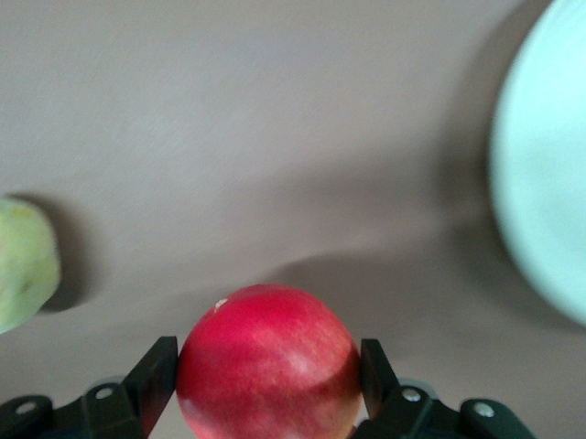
Q1. Find which of the pomegranate @ (x=267, y=362) and the point at (x=366, y=27) lies farther from the camera.
A1. I'd go with the point at (x=366, y=27).

